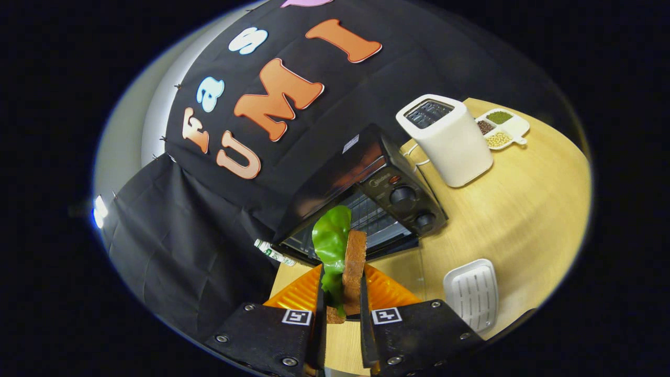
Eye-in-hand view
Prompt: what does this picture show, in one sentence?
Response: a fisheye view of a gripper holding bread and a green leaf in front of a toaster oven on a wooden table.

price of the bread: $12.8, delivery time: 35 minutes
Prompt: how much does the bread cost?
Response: it costs $12.8

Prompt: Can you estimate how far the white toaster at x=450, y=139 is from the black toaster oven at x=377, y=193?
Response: 161 millimetres

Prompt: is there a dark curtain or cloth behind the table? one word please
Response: yes

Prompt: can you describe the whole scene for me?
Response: a gripper with orange fingers is holding a slice of bread and a green leaf over a light wooden table. on the table there's a black toaster oven, a white appliance with a dark top, a divided white dish of what look like grains or beans, and a white slotted tray. behind it all hangs black cloth with colorful letters on it.

